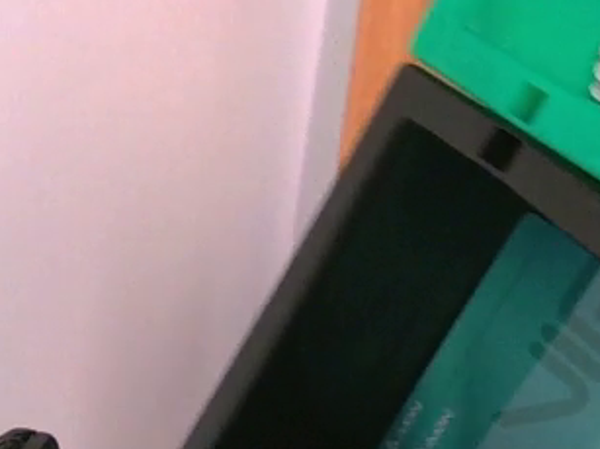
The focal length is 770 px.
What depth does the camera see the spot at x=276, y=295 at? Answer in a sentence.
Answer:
From the lens, the spot at x=276, y=295 is about 0.182 metres away.
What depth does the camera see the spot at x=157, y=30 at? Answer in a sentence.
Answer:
From the lens, the spot at x=157, y=30 is about 0.270 metres away.
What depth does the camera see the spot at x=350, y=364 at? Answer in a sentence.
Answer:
From the lens, the spot at x=350, y=364 is about 0.197 metres away.
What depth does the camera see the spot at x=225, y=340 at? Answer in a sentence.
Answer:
From the lens, the spot at x=225, y=340 is about 0.295 metres away.
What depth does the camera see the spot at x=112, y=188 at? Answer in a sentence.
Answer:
From the lens, the spot at x=112, y=188 is about 0.260 metres away.
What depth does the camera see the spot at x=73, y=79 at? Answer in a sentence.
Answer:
From the lens, the spot at x=73, y=79 is about 0.249 metres away.
